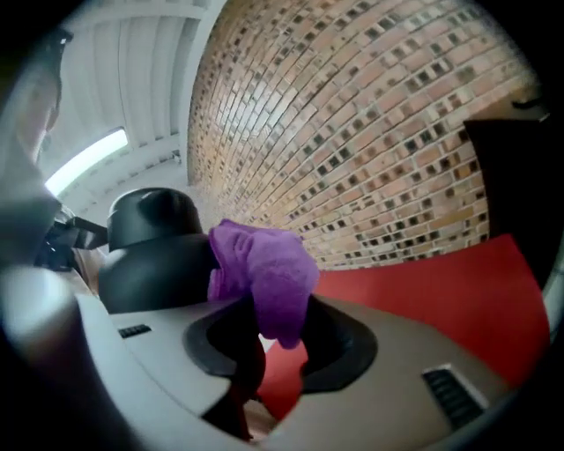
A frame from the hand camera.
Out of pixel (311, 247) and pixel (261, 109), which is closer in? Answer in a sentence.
Pixel (261, 109) is closer to the camera.
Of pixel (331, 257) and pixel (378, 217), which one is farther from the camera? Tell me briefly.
Looks like pixel (331, 257).
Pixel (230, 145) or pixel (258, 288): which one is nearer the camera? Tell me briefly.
Pixel (258, 288), I think.
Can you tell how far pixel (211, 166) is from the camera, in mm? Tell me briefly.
Roughly 1249 mm.
